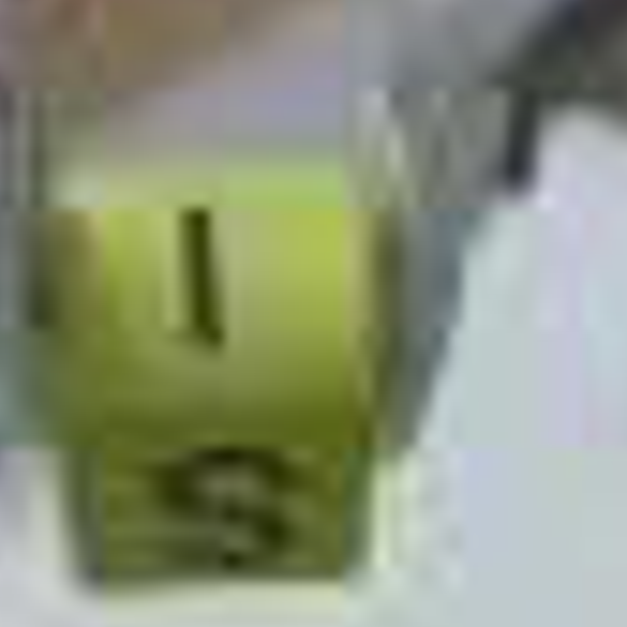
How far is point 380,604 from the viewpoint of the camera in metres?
0.322

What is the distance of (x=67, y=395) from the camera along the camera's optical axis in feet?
0.585

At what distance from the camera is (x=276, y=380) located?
17.9cm

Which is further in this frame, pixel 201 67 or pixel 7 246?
pixel 201 67

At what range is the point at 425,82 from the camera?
15.5 cm

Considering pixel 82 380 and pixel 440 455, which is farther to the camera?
pixel 440 455

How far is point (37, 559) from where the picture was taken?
0.342m

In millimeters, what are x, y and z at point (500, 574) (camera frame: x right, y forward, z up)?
(38, 323, -54)

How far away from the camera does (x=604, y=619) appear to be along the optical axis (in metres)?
0.311

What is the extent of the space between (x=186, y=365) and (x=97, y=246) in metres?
0.018

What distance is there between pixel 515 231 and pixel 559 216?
0.012m

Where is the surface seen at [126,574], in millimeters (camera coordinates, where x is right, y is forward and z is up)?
(-25, 210, -35)

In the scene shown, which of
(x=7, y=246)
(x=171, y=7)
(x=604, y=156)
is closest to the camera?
(x=7, y=246)

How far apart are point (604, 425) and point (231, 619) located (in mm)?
94

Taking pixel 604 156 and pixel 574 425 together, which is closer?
pixel 574 425

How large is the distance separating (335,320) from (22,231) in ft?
0.122

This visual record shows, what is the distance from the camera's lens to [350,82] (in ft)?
1.362

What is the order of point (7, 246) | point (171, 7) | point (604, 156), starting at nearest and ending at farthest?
1. point (7, 246)
2. point (171, 7)
3. point (604, 156)

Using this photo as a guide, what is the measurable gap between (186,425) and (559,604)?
0.156m

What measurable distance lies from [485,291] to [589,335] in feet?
0.099

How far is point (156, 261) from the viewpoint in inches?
7.25

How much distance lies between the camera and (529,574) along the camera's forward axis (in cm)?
32.2

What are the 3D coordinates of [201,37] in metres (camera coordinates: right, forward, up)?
(-0.025, 0.357, 0.063)
